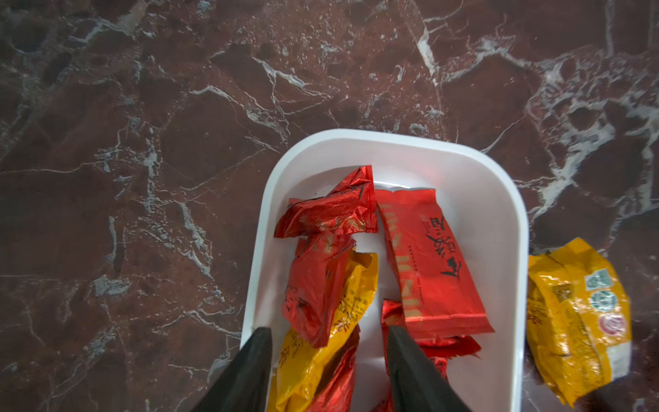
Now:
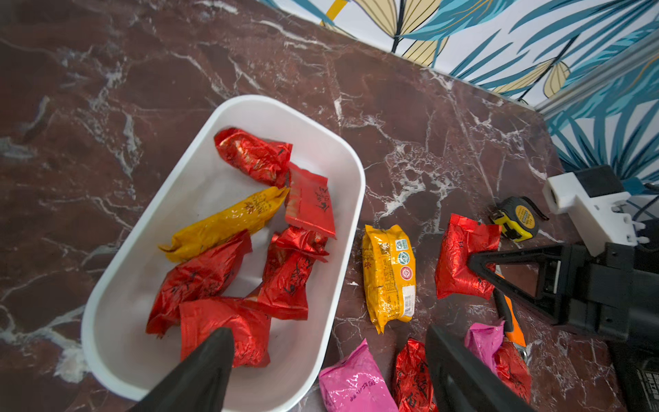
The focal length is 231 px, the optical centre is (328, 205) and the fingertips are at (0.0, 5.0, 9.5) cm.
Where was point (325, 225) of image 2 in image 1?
[467, 305]
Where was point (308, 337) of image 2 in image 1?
out of view
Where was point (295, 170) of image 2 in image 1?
[386, 204]
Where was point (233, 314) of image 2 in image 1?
out of view
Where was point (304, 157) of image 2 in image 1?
[391, 169]
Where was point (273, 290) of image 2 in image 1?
out of view
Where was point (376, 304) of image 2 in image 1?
[559, 376]
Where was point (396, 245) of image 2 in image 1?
[587, 283]
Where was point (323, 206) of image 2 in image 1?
[452, 267]
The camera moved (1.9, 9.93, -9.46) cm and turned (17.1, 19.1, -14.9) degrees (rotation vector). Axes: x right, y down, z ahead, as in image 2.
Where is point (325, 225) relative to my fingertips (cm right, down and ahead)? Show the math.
Same point in image 1: (467, 305)
Lens distortion: small
Without the rotation = (467, 305) rotated by (-17.1, -19.1, 14.9) degrees = (354, 409)
Parallax in y = 409 - 225 = 184 px
Pixels from centre = 409 - 205 = 204 px
Depth = (focal length * move down - pixels from centre * move ahead) / parallax = (231 * 9.93 - 204 * (-9.46)) / 184 = (2293.83 - (-1929.84)) / 184 = 4223.67 / 184 = 23.0 cm
Right of the camera = (x - centre x) * depth / focal length = (325 - 328) * 23.0 / 231 = -0.3 cm
Down from the camera = (y - centre y) * depth / focal length = (225 - 205) * 23.0 / 231 = 2.0 cm
Offset = (right, down, depth) - fingertips = (-0.3, 2.0, 23.0) - (0.0, 5.0, 9.5) = (-0.3, -3.0, 13.5) cm
Between the fingers? no
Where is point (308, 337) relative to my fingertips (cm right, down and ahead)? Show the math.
Same point in image 1: out of view, so can't triangulate
Depth by eye ≈ 20.8 cm
Right of the camera ≈ -1.9 cm
Down from the camera ≈ 11.2 cm
Offset = (right, down, depth) - fingertips = (-1.9, 11.2, 20.8) - (0.0, 5.0, 9.5) = (-1.9, 6.2, 11.3) cm
Between the fingers? no
